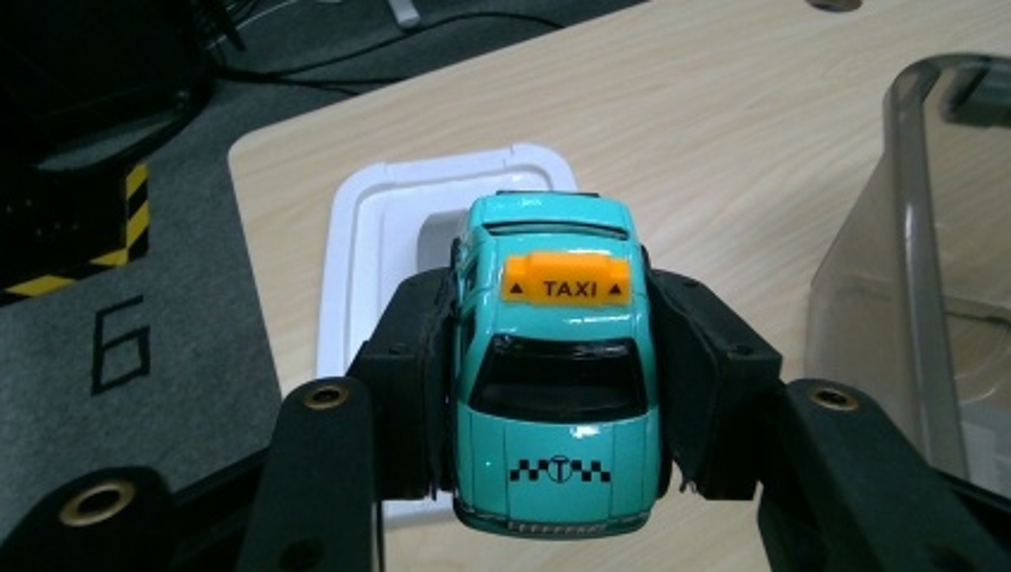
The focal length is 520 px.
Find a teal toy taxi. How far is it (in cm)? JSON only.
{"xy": [554, 358], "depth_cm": 8.7}
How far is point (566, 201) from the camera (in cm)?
11.4
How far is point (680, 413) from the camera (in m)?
0.084
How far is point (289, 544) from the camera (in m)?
0.048
